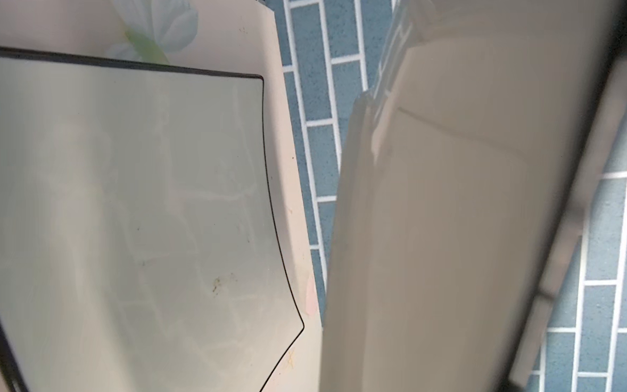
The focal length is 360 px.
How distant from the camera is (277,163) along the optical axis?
38.7cm

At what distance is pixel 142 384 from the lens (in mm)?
185

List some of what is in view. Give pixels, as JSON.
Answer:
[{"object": "held plate", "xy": [453, 209]}]

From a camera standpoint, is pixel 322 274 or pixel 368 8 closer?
pixel 368 8

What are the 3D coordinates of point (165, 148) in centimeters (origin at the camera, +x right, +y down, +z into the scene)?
(-8.6, -2.5, 22.2)

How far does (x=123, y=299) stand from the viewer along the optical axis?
0.181m

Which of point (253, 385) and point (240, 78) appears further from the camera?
point (240, 78)

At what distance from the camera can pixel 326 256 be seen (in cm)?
49.7

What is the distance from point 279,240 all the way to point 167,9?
210mm

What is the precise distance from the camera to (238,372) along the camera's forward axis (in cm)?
27.3

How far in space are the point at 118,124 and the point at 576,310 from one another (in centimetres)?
52.0

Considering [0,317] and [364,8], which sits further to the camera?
[364,8]

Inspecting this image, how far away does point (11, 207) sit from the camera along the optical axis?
0.141 meters

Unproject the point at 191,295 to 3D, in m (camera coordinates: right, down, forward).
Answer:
(-0.076, 0.060, 0.230)

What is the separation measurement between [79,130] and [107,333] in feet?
0.282

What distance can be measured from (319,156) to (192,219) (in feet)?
0.824

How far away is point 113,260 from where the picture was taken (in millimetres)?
178

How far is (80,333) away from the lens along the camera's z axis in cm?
15.8
